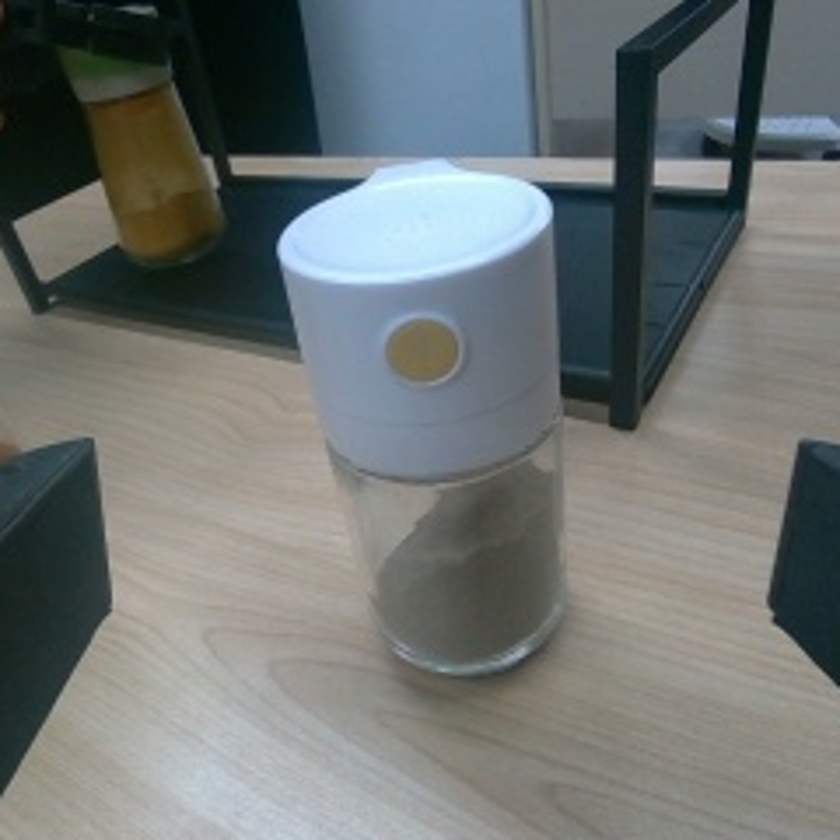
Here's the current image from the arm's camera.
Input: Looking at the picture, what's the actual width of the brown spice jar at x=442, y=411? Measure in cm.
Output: Close to 5.6 centimeters.
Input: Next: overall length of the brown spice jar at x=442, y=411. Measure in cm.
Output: I'd put the brown spice jar at x=442, y=411 at 13.6 centimeters.
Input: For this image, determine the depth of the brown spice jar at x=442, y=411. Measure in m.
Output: The camera is 0.157 meters from the brown spice jar at x=442, y=411.
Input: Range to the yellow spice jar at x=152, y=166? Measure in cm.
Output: That's 43.1 centimeters.
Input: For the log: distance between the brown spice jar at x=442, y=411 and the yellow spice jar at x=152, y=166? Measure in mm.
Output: Approximately 339 millimeters.
